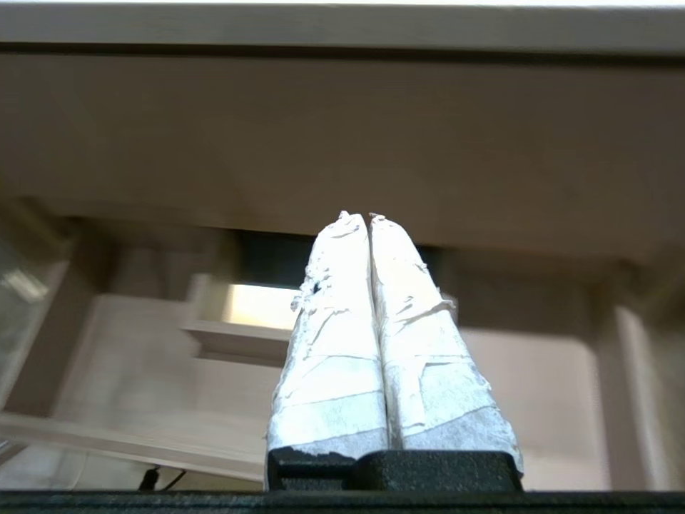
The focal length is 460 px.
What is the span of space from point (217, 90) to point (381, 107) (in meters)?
0.17

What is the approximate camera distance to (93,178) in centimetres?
62.5

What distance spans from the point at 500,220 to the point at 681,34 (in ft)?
0.95

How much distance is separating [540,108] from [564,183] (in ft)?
0.40

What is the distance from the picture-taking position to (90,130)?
1.772 feet

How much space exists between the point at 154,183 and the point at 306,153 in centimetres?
22.8

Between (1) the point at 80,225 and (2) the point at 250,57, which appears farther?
(1) the point at 80,225

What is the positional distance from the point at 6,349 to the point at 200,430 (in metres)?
0.38

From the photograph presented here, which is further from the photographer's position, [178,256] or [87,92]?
[178,256]

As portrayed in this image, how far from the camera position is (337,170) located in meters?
0.56

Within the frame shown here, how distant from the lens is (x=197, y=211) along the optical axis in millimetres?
673

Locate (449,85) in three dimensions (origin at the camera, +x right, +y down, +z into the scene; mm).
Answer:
(99, -159, 434)

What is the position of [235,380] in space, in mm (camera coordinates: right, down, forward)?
(-178, 205, 767)

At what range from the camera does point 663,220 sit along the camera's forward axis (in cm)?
57.5

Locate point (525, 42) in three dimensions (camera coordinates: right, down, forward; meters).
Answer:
(0.143, -0.168, 0.370)

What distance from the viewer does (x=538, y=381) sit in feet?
2.48

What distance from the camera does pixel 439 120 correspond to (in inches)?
18.60

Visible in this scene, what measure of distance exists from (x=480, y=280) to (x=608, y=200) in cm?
30.9

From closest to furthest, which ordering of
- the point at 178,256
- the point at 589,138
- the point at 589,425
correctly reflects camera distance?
the point at 589,138, the point at 589,425, the point at 178,256

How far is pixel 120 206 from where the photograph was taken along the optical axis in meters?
0.69

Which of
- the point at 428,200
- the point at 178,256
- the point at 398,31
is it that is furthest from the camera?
the point at 178,256

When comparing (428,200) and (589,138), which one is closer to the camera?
(589,138)

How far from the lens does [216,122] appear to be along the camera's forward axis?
0.51 metres
